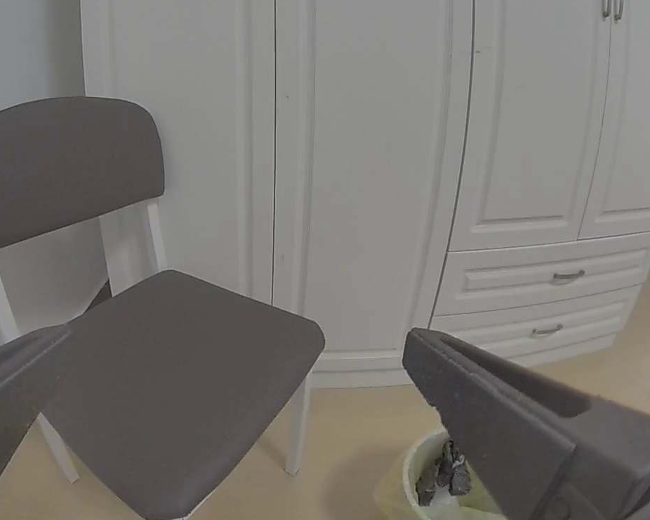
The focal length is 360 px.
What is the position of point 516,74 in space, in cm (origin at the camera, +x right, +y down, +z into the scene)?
(42.3, -35.6, 67.7)

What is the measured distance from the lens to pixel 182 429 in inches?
16.66

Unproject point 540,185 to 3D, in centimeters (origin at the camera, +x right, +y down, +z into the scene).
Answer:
(51.5, -14.6, 81.8)

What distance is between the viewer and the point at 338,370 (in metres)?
1.027

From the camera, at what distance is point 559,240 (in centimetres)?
90.7

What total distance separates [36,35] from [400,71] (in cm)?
84.8

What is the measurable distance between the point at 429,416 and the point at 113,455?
835 millimetres

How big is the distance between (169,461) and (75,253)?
31.52 inches

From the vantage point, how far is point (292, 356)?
0.561 metres

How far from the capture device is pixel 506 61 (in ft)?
2.164

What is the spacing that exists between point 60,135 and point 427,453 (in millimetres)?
842

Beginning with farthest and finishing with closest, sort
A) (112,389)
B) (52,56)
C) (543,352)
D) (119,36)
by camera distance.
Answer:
(543,352) > (52,56) > (119,36) > (112,389)

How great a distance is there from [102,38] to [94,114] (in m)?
0.199

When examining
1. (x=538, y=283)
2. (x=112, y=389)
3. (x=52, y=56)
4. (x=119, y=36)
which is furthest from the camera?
(x=538, y=283)

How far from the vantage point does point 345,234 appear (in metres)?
0.803

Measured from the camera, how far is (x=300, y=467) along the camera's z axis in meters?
0.843

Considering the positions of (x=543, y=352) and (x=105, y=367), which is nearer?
(x=105, y=367)

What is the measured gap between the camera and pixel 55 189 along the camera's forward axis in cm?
44.5

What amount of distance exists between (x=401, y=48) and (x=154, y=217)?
0.596m

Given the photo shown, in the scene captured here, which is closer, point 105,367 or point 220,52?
point 105,367

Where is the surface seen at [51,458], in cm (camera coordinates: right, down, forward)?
(-60.1, 52.6, 69.7)

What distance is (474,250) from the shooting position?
0.872 metres

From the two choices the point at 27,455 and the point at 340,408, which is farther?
the point at 340,408
